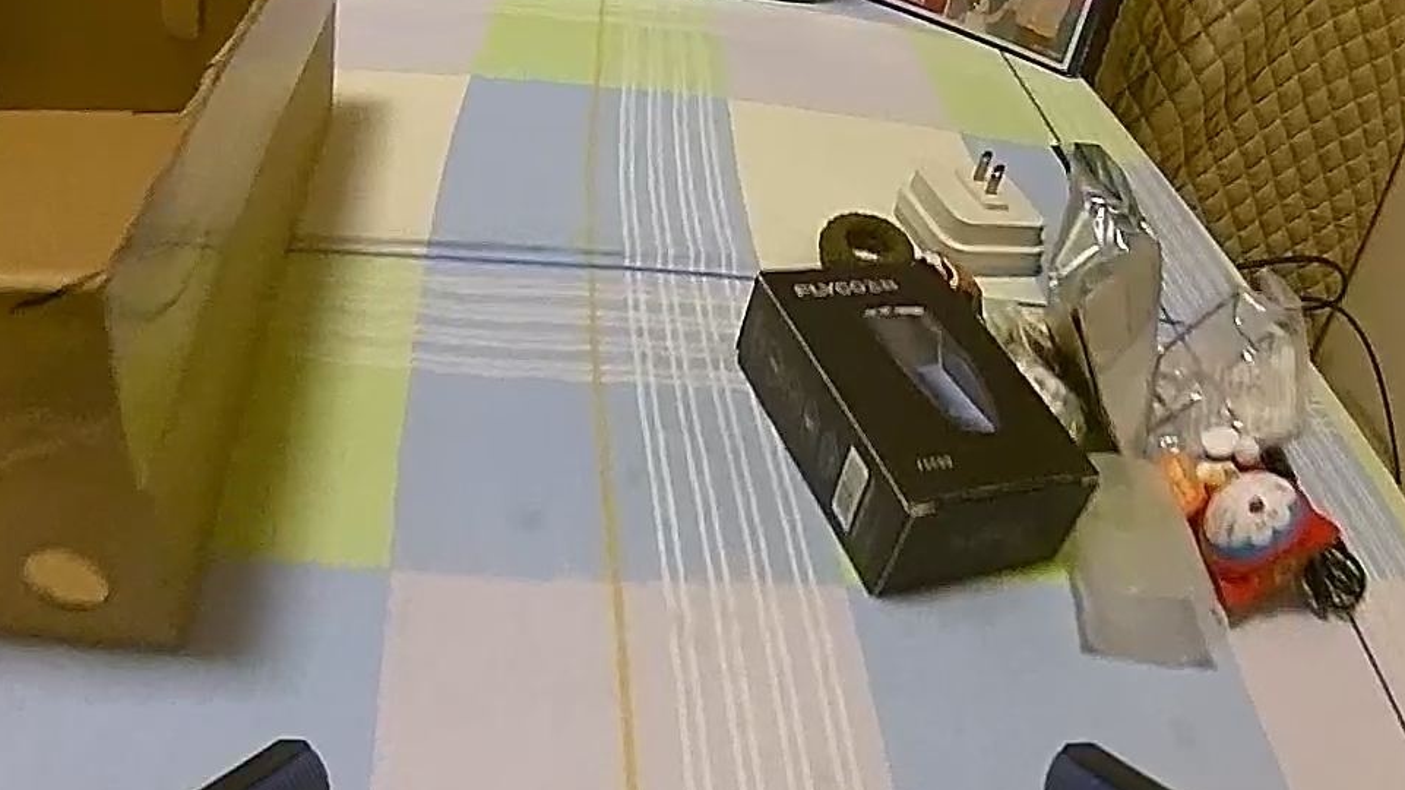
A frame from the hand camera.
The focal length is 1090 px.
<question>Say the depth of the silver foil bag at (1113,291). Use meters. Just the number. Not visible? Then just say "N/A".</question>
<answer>0.396</answer>
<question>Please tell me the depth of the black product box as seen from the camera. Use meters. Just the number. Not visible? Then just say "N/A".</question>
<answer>0.352</answer>
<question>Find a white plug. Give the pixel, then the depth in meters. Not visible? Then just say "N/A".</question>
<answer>(974,218), 0.502 meters</answer>
